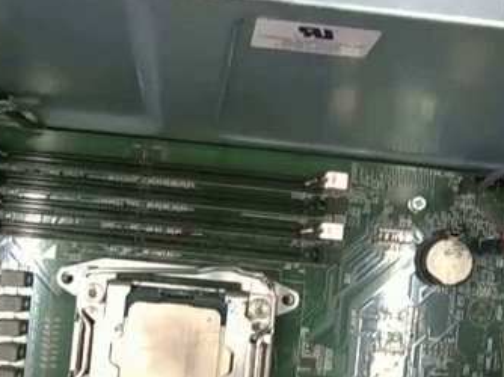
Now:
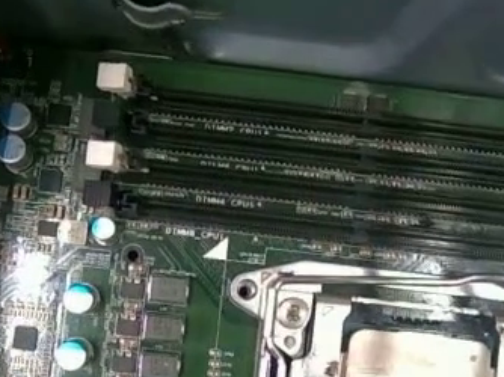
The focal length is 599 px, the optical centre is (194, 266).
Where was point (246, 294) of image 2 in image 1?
[67, 281]
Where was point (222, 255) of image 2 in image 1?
[52, 256]
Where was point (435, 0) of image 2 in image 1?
[150, 102]
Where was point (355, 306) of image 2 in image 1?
[135, 287]
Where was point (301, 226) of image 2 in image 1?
[103, 236]
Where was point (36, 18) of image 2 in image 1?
out of view
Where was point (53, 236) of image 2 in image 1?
out of view
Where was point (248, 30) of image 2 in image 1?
[62, 110]
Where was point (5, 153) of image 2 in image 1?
out of view
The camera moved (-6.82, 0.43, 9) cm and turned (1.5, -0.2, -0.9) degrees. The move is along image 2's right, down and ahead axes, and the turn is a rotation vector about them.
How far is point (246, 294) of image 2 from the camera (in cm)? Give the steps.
In image 1: (67, 281)
Lens distortion: small
With the camera's turn undone = (67, 281) rotated by (-1.5, 0.2, 0.9) degrees = (69, 295)
Disparity in x = 69 − 246 = -177 px
Pixels from centre = 69 − 194 = -125 px
Depth = (focal length × move right − pixels from centre × move ahead) / disparity = (599 × (-6.82) − (-125) × 9) / (-177) = (-4085.18 − (-1125)) / (-177) = -2960.18 / (-177) = 16.7 cm
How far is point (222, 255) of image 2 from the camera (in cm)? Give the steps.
In image 1: (52, 256)
Lens distortion: small
With the camera's turn undone = (52, 256) rotated by (-1.5, 0.2, 0.9) degrees = (54, 269)
Disparity in x = 54 − 222 = -168 px
Pixels from centre = 54 − 194 = -140 px
Depth = (focal length × move right − pixels from centre × move ahead) / disparity = (599 × (-6.82) − (-140) × 9) / (-168) = (-4085.18 − (-1260)) / (-168) = -2825.18 / (-168) = 16.8 cm
